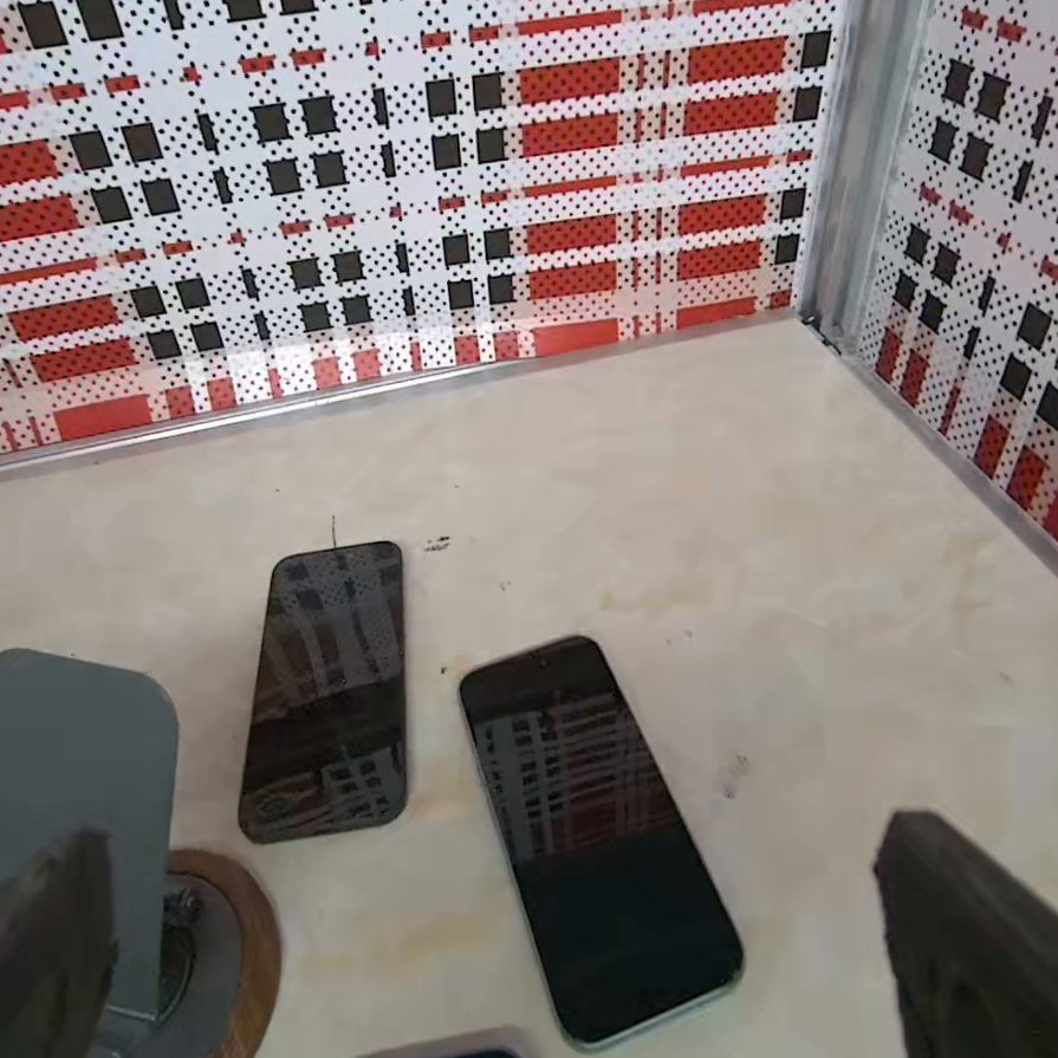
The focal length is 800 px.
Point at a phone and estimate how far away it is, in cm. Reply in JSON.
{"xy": [637, 940], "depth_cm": 28.4}
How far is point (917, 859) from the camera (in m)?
0.088
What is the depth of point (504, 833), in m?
0.316
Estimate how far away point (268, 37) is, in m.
0.473
